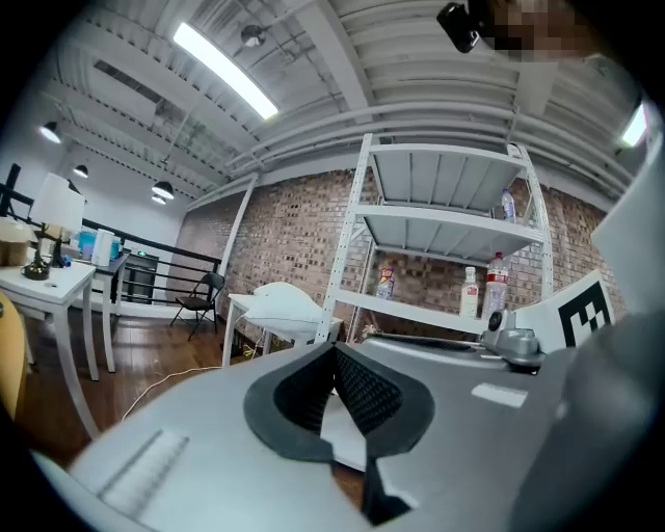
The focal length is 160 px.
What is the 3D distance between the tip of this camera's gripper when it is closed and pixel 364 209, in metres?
0.69

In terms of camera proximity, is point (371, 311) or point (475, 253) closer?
point (475, 253)

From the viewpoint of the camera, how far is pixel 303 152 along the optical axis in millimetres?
2244

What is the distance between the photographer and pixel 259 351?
5.341ft

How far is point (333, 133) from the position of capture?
1.39 m

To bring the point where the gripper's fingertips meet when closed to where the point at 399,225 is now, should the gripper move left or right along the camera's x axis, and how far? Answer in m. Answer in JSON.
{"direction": "right", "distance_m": 0.363}

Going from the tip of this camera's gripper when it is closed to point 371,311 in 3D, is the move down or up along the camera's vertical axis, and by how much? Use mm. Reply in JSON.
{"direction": "down", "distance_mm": 321}

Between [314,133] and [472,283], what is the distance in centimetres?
240.8

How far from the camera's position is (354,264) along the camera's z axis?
1380 mm

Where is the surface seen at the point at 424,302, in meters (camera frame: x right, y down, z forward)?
(0.694, 0.284, 1.070)

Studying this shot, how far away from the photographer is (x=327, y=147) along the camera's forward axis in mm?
2035

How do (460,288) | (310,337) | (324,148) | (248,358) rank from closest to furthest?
(310,337)
(460,288)
(248,358)
(324,148)

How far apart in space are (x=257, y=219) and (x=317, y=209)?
1117mm

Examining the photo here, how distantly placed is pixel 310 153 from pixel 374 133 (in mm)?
1268

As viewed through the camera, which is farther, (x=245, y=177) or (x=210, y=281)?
(x=245, y=177)

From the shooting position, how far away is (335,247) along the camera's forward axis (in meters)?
1.51

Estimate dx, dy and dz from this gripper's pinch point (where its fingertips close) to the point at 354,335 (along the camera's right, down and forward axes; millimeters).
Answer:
(172, 514, 1092)

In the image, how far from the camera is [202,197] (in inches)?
147.12

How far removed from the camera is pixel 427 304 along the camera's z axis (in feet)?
3.47

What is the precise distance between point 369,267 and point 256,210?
6.824 ft

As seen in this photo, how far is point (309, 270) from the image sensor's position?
158.2 centimetres

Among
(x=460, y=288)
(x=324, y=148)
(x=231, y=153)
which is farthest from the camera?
(x=231, y=153)

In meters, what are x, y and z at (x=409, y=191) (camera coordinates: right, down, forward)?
(0.591, -0.565, 1.065)

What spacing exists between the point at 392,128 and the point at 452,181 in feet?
3.21

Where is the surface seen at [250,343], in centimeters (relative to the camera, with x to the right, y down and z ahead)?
(-104.3, 99.9, 175.0)

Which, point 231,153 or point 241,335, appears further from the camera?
point 231,153

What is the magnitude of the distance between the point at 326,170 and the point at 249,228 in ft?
4.76
